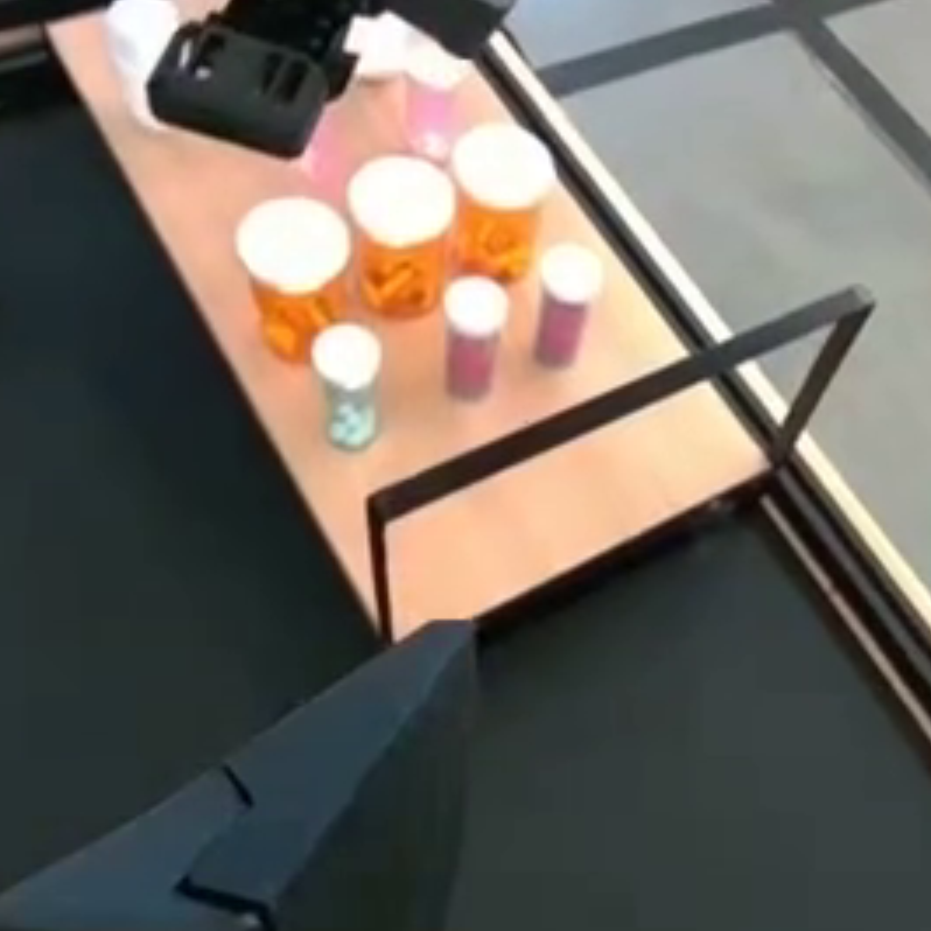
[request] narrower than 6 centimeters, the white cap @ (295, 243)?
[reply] yep
